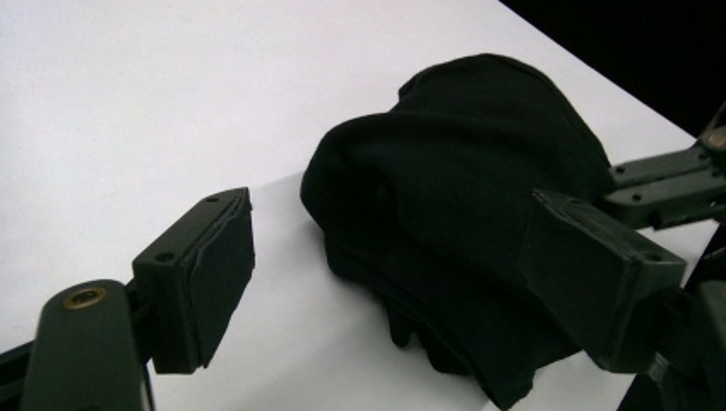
Distance of the point at (x=487, y=266) from the lens? Give it in millimeters. No need to be exact.
Close to 135 mm.
What is the depth value of the point at (x=526, y=170)? Give it in millimeters. No need to be exact.
Around 145 mm.
Tell me the distance from the viewpoint to the point at (x=83, y=197). Give it in millimeters. No need to be exact.
Its depth is about 169 mm.
Is the point at (x=620, y=339) at a shallower depth than the point at (x=612, y=394)? Return a boolean.
true
Camera-to-point at (x=237, y=384) range? Give it in millimeters. No need to be exact.
Somewhere near 142 mm.
What is the depth value of the point at (x=165, y=393)? Give it in millimeters. No need to be exact.
Depth: 133 mm.
